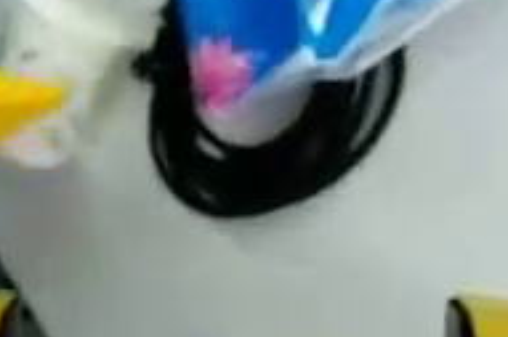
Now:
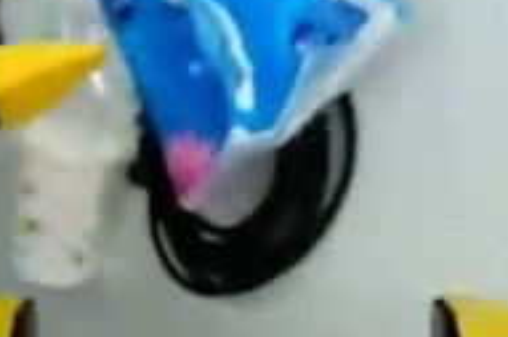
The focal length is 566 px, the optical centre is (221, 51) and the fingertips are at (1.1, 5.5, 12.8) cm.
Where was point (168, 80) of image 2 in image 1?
out of view
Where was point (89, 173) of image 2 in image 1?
[86, 53]
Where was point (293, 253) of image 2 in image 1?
[305, 187]
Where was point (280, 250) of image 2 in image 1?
[294, 181]
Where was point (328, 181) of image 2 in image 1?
[363, 122]
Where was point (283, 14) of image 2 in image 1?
out of view
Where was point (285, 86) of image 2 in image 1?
[358, 19]
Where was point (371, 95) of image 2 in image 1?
[431, 46]
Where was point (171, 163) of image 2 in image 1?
[195, 66]
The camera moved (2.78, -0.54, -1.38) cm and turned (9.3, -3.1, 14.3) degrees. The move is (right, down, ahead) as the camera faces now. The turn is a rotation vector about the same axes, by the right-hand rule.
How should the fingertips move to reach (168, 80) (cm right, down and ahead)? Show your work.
Same point in image 1: out of view, so can't triangulate
Depth by eye ≈ 22.7 cm
Right of the camera = (x - centre x) × depth / focal length = (168 - 221) × 22.7 / 566 = -2.1 cm
Down from the camera = (y - centre y) × depth / focal length = (80 - 51) × 22.7 / 566 = 1.2 cm
Offset = (right, down, depth) - fingertips = (-2.1, 1.2, 22.7) - (1.1, 5.5, 12.8) = (-3.2, -4.3, 9.9) cm
Is that point where the fingertips would close? no
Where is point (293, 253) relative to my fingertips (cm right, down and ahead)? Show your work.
Same point in image 1: (305, 187)
Lens distortion: significant, but it mostly cancels in the depth
With the camera's turn undone = (305, 187) rotated by (-9.3, 3.1, -14.3) degrees = (386, 259)
Disparity in x = 386 - 293 = 93 px
Pixels from centre = 386 - 221 = 165 px
Depth = (focal length × move right - pixels from centre × move ahead) / disparity = (566 × 2.78 - 165 × (-1.38)) / 93 = (1573.48 - (-227.7)) / 93 = 1801.18 / 93 = 19.4 cm
Right of the camera ≈ 2.6 cm
Down from the camera ≈ 7.3 cm
Offset = (right, down, depth) - fingertips = (2.6, 7.3, 19.4) - (1.1, 5.5, 12.8) = (1.5, 1.8, 6.6) cm
Is that point where the fingertips would close? no
